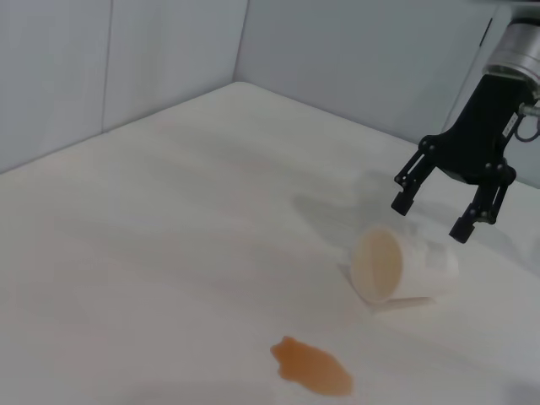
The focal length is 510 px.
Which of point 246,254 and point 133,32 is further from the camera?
point 133,32

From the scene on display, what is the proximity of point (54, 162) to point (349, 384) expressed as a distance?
0.384 m

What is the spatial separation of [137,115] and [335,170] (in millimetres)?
284

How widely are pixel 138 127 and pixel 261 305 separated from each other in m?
0.348

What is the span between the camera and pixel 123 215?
510 mm

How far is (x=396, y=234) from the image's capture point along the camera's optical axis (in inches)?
18.89

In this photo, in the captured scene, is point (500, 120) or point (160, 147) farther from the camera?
point (160, 147)

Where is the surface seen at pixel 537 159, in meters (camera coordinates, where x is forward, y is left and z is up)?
(0.848, -0.445, 0.075)

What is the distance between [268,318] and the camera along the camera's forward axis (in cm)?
43.5

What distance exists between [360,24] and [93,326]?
26.01 inches

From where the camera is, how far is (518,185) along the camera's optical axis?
85.9 cm

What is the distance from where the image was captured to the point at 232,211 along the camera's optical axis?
22.40 inches

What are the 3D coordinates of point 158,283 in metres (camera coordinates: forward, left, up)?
(0.439, 0.091, -0.067)

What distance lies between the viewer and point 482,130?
1.517 feet

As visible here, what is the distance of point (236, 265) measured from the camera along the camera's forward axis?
487 millimetres

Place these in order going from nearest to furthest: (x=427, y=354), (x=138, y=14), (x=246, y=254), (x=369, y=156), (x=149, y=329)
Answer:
(x=149, y=329) < (x=427, y=354) < (x=246, y=254) < (x=138, y=14) < (x=369, y=156)

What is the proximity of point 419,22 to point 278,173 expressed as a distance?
0.354 meters

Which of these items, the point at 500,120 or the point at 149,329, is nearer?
the point at 149,329

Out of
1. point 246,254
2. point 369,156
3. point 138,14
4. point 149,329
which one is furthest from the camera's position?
point 369,156

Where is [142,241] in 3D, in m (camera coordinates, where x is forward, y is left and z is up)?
(0.482, 0.114, -0.035)

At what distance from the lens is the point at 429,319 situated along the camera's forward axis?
19.30 inches

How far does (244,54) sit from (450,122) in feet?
1.239

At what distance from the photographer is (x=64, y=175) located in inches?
21.45
